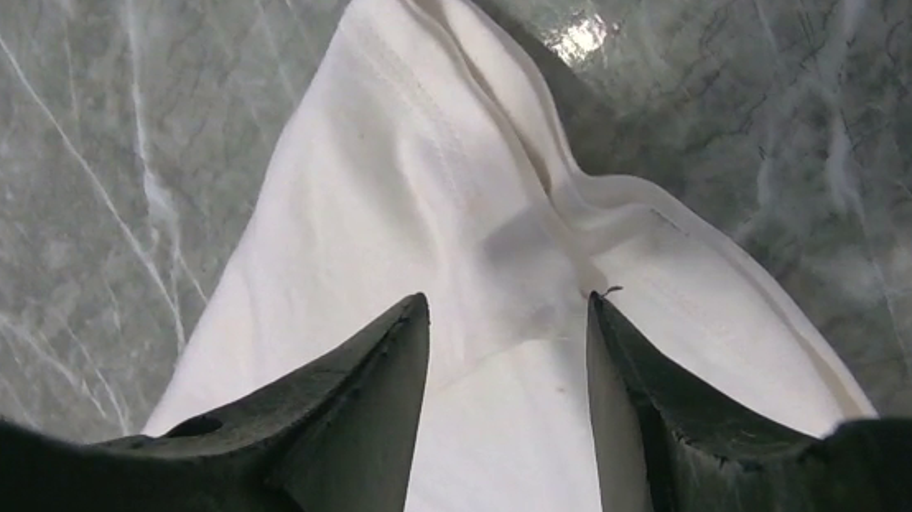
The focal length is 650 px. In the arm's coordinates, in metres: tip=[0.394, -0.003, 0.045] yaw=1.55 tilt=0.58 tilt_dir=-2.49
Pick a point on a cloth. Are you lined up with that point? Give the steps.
Cloth: at (425, 175)
Where the gripper would land: (536, 278)
Offset right in the image ≈ -0.031 m
Offset up in the image ≈ 0.023 m
Image right, in the arm's axes = (cos(yaw), sin(yaw)) = (cos(1.55), sin(1.55)) = (0.021, 1.000)
Image up, in the arm's axes = (-sin(yaw), cos(yaw)) = (-1.000, 0.021)
Move = offset right · image right + offset up · image up = -0.031 · (0.021, 1.000) + 0.023 · (-1.000, 0.021) = (-0.024, -0.031) m
New position = tip + move = (0.394, -0.003) + (-0.024, -0.031) = (0.370, -0.034) m
Distance to move = √((-0.024)² + (-0.031)²) = 0.039 m
Lined up (within 0.02 m)? 0.039 ≥ 0.02, so no
